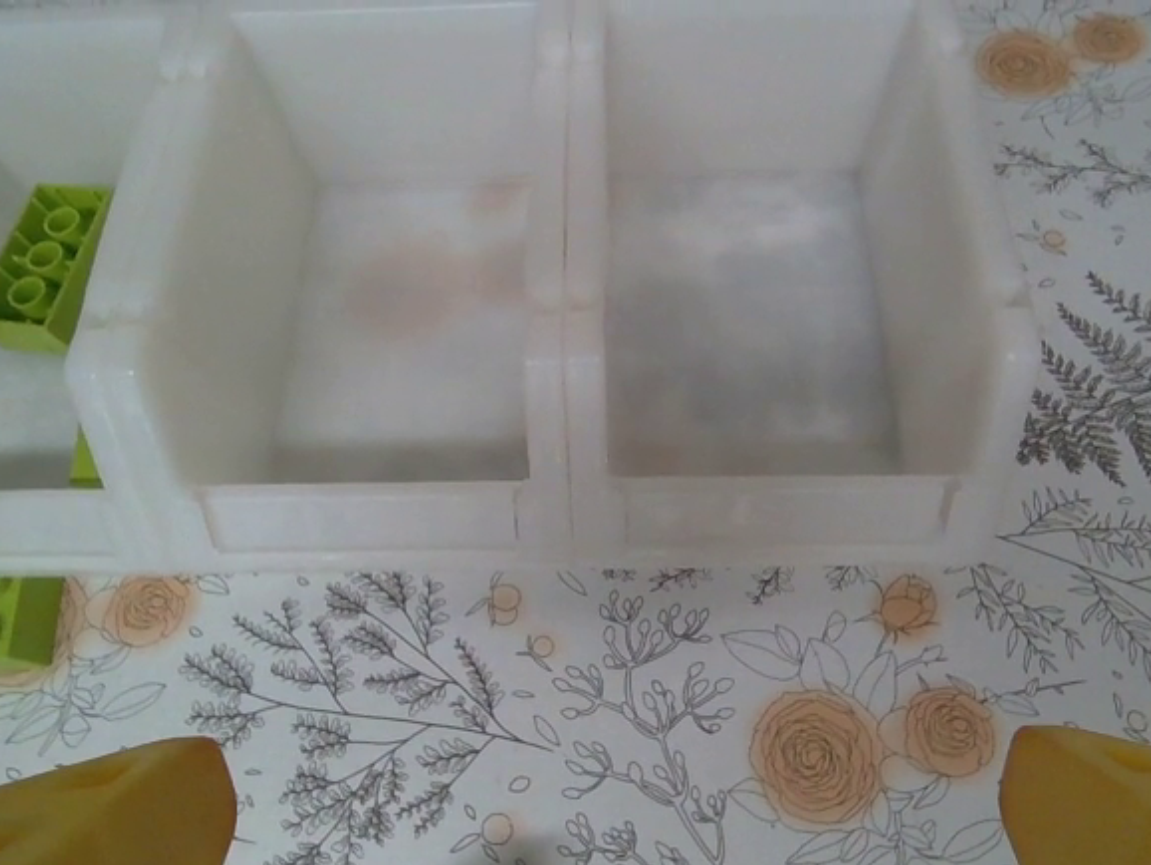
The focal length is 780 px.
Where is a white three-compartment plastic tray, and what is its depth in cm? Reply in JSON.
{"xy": [504, 280], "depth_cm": 29.9}
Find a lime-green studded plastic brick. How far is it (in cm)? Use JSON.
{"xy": [26, 309], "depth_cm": 27.7}
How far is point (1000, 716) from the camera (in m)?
0.235
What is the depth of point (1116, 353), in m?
0.279
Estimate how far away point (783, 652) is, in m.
0.244
